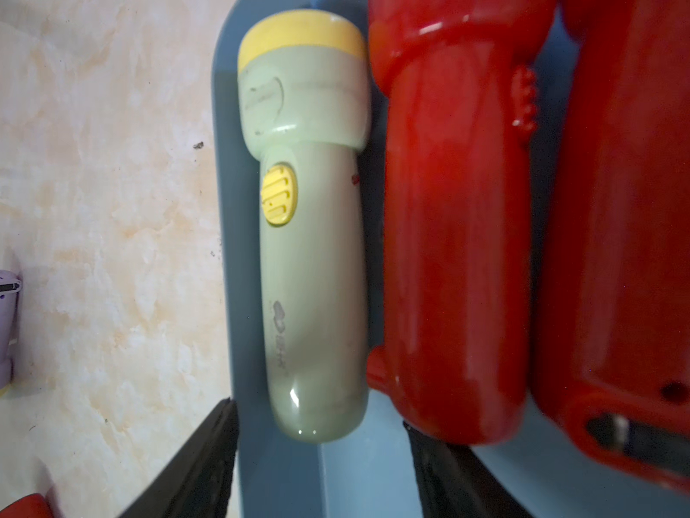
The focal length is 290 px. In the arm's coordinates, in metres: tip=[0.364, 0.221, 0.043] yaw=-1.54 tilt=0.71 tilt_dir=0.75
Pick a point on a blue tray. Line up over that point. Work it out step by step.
Blue tray: pixel (349, 477)
Spot straight below the gripper: (325, 415)
Gap right in the picture ≈ -0.006 m (measured parallel to the ground, though from here the point appears right of the landing spot)
Gap up in the picture ≈ -0.040 m
Picture right, in the arm's axes = (cos(yaw), sin(yaw)) = (cos(-1.54), sin(-1.54)) = (0.031, -1.000)
Picture up, in the arm's axes = (-sin(yaw), cos(yaw)) = (1.000, 0.031)
Move = gap right × picture right + gap up × picture up = -0.006 × (0.031, -1.000) + (-0.040) × (1.000, 0.031) = (-0.040, 0.005) m
New position = tip + move = (0.364, 0.221) + (-0.040, 0.005) = (0.324, 0.226) m
Length of the move = √((-0.040)² + 0.005²) = 0.040 m
Already lined up (within 0.02 m)? 0.040 ≥ 0.02, so no
